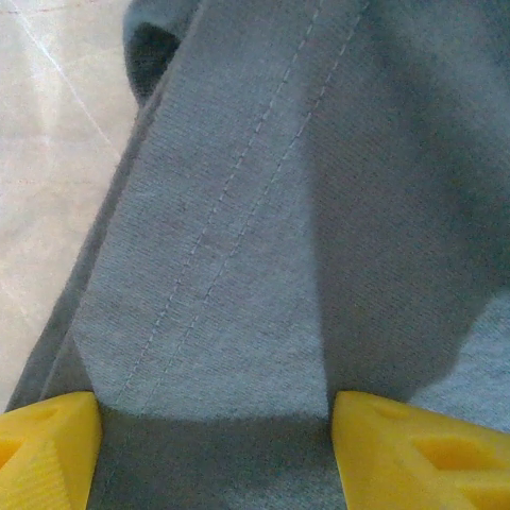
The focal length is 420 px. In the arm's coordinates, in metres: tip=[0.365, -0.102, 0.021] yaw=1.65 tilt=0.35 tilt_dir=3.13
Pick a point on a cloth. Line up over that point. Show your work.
Cloth: at (327, 220)
Where the gripper would land: (215, 414)
Gap right in the picture ≈ 0.023 m
Gap up in the picture ≈ 0.043 m
Picture right, in the arm's axes = (cos(yaw), sin(yaw)) = (cos(1.65), sin(1.65)) = (-0.079, 0.997)
Picture up, in the arm's axes = (-sin(yaw), cos(yaw)) = (-0.997, -0.079)
Move = gap right · picture right + gap up · picture up = 0.023 · (-0.079, 0.997) + 0.043 · (-0.997, -0.079) = (-0.045, 0.020) m
New position = tip + move = (0.365, -0.102) + (-0.045, 0.020) = (0.320, -0.082) m
Length of the move = √((-0.045)² + 0.020²) = 0.049 m
Lined up already (within 0.02 m)? 0.049 ≥ 0.02, so no
